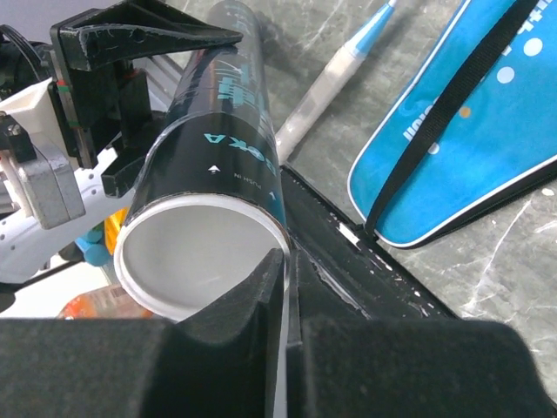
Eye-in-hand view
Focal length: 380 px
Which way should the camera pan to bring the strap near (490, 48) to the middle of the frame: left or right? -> right
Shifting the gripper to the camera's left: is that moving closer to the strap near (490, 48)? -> no
